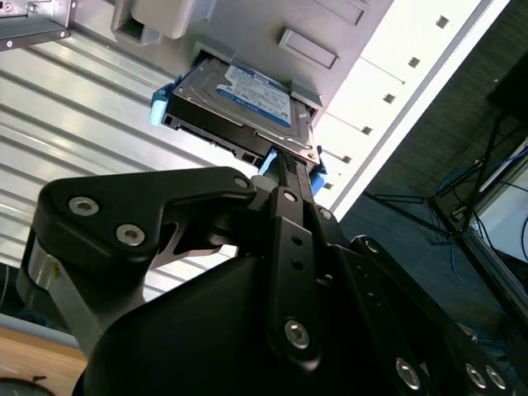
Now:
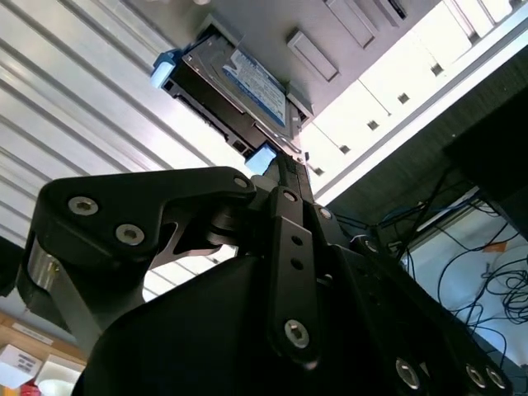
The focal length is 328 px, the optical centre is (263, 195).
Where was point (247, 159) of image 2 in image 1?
[259, 168]
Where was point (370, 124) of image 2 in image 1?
[386, 99]
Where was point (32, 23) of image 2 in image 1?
[55, 97]
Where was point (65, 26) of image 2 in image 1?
[81, 91]
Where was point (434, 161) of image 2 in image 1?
[480, 113]
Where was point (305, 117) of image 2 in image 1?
[315, 110]
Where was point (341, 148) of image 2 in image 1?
[363, 130]
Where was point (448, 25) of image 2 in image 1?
out of view
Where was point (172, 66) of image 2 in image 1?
[164, 102]
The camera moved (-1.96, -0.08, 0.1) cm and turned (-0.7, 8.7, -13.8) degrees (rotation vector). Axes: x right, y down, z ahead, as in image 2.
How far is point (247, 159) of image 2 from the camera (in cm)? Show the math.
Match in image 1: (259, 168)
Lens distortion: small
With the camera's turn undone = (259, 168) rotated by (0.7, -8.7, 13.8) degrees = (216, 157)
Disparity in x = 216 − 247 = -31 px
Pixels from centre = 216 − 263 = -47 px
Depth = (focal length × move right − pixels from centre × move ahead) ÷ disparity = (328 × (-1.96) − (-47) × 0.1) ÷ (-31) = (-642.88 − (-4.7)) ÷ (-31) = -638.18 ÷ (-31) = 20.6 cm
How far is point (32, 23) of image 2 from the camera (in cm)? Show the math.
Match in image 1: (55, 97)
Lens distortion: small
With the camera's turn undone = (55, 97) rotated by (0.7, -8.7, 13.8) degrees = (12, 22)
Disparity in x = 12 − 32 = -20 px
Pixels from centre = 12 − 263 = -251 px
Depth = (focal length × move right − pixels from centre × move ahead) ÷ disparity = (328 × (-1.96) − (-251) × 0.1) ÷ (-20) = (-642.88 − (-25.1)) ÷ (-20) = -617.78 ÷ (-20) = 30.9 cm
